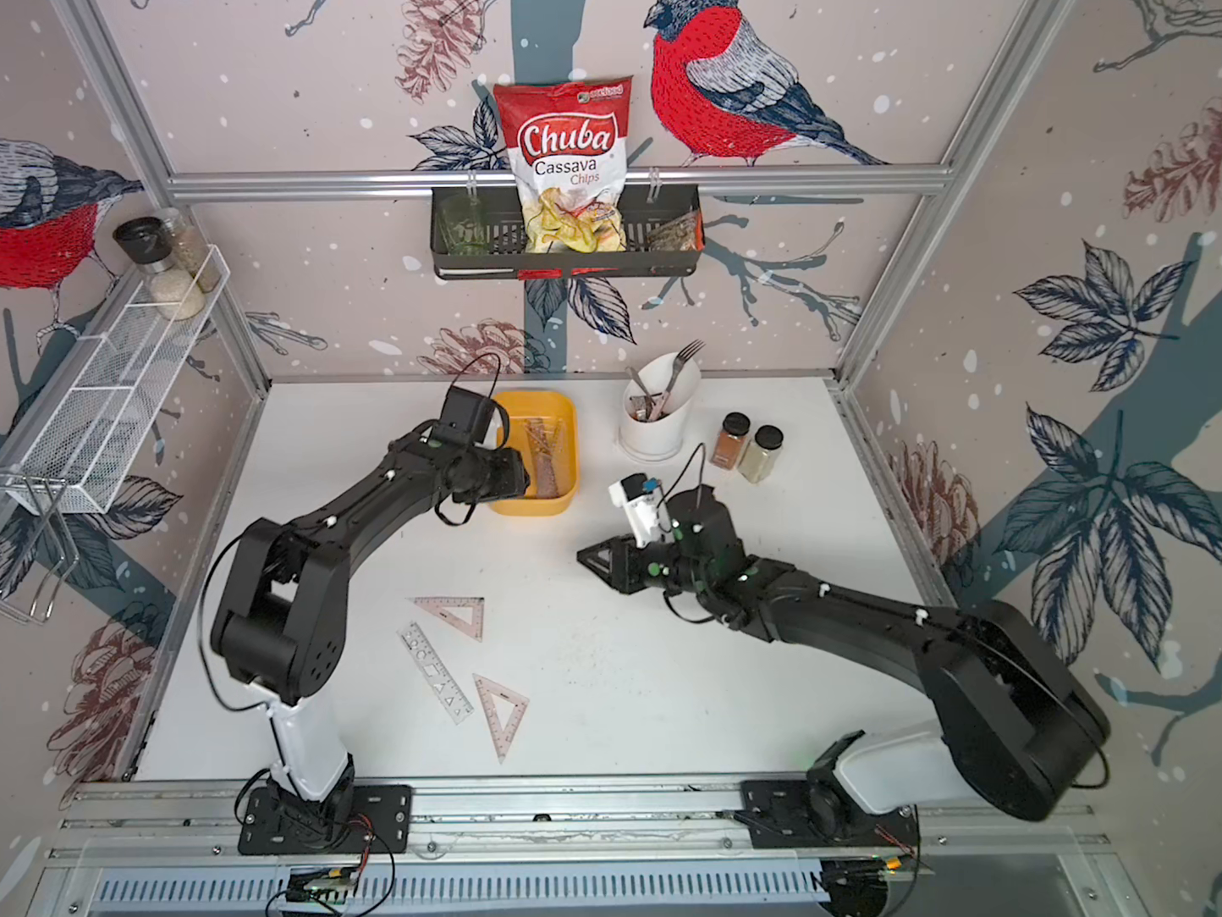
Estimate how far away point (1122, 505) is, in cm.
70.3
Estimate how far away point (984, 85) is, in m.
0.85
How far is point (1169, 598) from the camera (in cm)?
65.6
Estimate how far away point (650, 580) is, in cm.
75.9
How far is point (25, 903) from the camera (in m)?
0.70
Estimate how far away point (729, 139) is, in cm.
94.3
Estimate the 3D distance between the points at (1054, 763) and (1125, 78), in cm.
73.5
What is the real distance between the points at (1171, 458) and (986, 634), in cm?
37.9
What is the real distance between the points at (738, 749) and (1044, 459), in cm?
55.1
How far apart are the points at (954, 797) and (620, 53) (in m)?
0.91
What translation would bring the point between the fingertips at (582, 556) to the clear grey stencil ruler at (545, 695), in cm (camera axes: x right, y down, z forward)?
-5.2, 19.0, -0.6
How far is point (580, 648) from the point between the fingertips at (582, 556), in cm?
14.3
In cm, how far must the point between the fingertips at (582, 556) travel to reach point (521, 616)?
14.5
